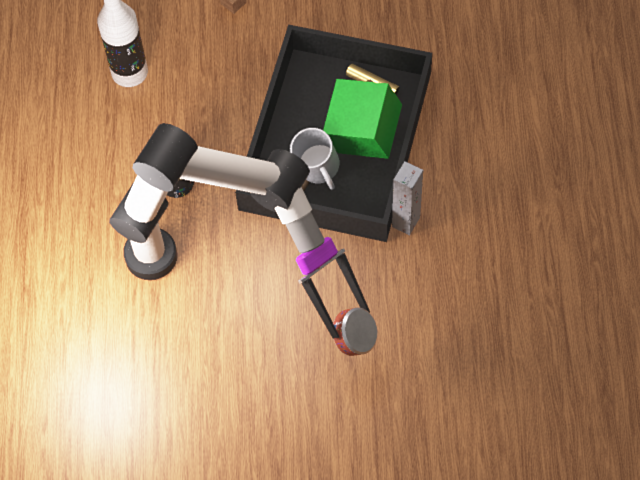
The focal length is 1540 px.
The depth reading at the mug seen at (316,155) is 303 centimeters.
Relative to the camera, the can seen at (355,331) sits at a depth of 276 centimeters.
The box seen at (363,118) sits 295 centimeters from the camera.
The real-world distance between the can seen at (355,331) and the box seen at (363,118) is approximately 44 centimeters.
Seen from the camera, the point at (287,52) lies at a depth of 314 centimeters.
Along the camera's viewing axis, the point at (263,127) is 305 centimeters out.
